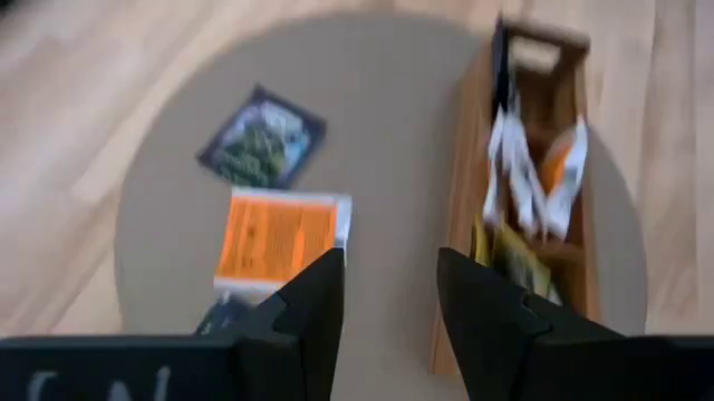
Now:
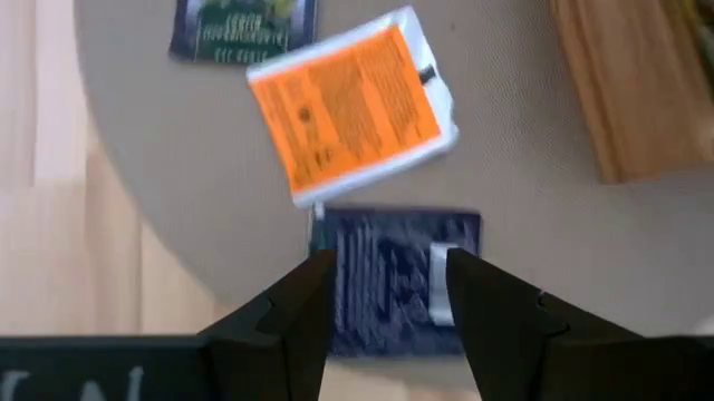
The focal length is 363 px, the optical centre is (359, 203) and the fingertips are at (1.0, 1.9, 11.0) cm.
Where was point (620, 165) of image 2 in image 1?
[435, 360]
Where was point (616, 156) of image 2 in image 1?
[436, 353]
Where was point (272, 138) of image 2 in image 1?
[225, 236]
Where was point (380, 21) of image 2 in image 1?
[328, 197]
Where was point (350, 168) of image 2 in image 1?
[261, 278]
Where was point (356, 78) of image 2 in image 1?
[295, 225]
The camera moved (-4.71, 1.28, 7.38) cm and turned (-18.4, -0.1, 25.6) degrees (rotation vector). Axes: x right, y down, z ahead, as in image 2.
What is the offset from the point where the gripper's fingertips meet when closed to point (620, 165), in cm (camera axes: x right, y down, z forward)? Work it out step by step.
Same point in image 1: (435, 360)
Lens distortion: small
Corrected for the turn = (435, 360) rotated by (18.4, 0.1, -25.6) degrees = (463, 194)
Shift in x = 463 − 620 = -157 px
Pixels from centre = 463 − 359 = 104 px
Depth = (focal length × move right − pixels from centre × move ahead) ÷ shift = (363 × (-4.71) − 104 × 7.38) ÷ (-157) = (-1709.73 − 767.52) ÷ (-157) = -2477.25 ÷ (-157) = 15.8 cm
Right of the camera = (x − centre x) × depth ÷ focal length = (620 − 359) × 15.8 ÷ 363 = 11.4 cm
Down from the camera = (y − centre y) × depth ÷ focal length = (165 − 203) × 15.8 ÷ 363 = -1.7 cm
Offset = (right, down, depth) − fingertips = (11.4, -1.7, 15.8) − (1.0, 1.9, 11.0) = (10.4, -3.6, 4.8) cm
Between the fingers? no
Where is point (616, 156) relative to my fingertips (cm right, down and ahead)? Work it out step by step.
Same point in image 1: (436, 353)
Lens distortion: small
Corrected for the turn = (436, 353) rotated by (18.4, 0.1, -25.6) degrees = (461, 188)
Shift in x = 461 − 616 = -155 px
Pixels from centre = 461 − 359 = 102 px
Depth = (focal length × move right − pixels from centre × move ahead) ÷ shift = (363 × (-4.71) − 102 × 7.38) ÷ (-155) = (-1709.73 − 752.76) ÷ (-155) = -2462.49 ÷ (-155) = 15.9 cm
Right of the camera = (x − centre x) × depth ÷ focal length = (616 − 359) × 15.9 ÷ 363 = 11.3 cm
Down from the camera = (y − centre y) × depth ÷ focal length = (156 − 203) × 15.9 ÷ 363 = -2.1 cm
Offset = (right, down, depth) − fingertips = (11.3, -2.1, 15.9) − (1.0, 1.9, 11.0) = (10.3, -4.0, 4.9) cm
Between the fingers? no
